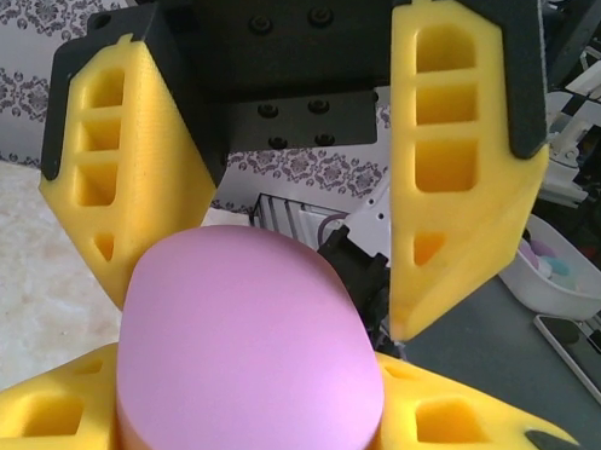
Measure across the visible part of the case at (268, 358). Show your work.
Actual size ≈ 4.0 cm
Endpoints: (117, 358), (375, 358)
Size in pixels = 375 - 117 = 258 px
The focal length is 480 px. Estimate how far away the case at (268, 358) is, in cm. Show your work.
Depth = focal length · actual size / size in pixels = 480 · 4.0 / 258 = 7.4 cm
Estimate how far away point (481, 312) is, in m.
0.706
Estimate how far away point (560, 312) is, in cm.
72.9
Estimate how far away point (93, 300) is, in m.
0.509
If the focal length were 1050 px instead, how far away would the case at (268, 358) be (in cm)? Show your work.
Depth = focal length · actual size / size in pixels = 1050 · 4.0 / 258 = 16.3 cm
